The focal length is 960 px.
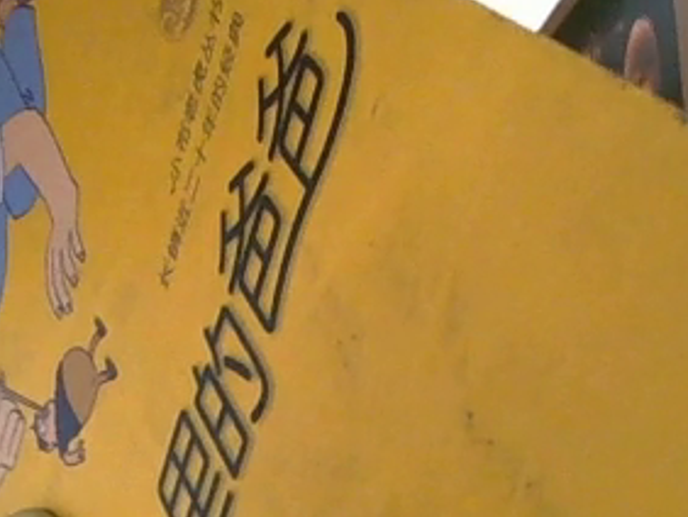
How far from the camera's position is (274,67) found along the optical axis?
0.109 m

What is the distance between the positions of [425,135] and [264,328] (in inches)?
1.18

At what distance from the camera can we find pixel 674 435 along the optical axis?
2.61 inches

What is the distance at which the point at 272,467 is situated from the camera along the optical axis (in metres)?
0.101

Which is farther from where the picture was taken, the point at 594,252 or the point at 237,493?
the point at 237,493

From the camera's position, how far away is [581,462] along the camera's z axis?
72 mm

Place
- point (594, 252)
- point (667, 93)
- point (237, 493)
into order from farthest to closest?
point (667, 93), point (237, 493), point (594, 252)

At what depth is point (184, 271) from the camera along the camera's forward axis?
0.120 m

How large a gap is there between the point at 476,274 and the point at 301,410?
1.07 inches

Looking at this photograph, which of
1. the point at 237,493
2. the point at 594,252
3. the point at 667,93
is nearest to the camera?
the point at 594,252

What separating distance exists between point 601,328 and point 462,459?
0.018 m

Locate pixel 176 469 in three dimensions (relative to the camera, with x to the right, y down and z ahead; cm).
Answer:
(-2.0, 2.6, 11.6)

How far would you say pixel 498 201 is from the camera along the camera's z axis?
0.267 feet

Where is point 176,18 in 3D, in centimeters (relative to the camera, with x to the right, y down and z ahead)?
(-2.1, -3.1, 12.8)

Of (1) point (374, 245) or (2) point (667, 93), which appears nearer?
(1) point (374, 245)

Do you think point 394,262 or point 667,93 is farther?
point 667,93

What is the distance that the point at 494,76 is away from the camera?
83 millimetres

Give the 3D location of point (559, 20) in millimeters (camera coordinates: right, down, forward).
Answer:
(67, -73, 294)

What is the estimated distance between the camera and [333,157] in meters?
0.099

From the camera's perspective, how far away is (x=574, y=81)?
7.7 centimetres

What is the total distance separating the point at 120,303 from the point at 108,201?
16 millimetres

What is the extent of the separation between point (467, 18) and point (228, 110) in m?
0.038
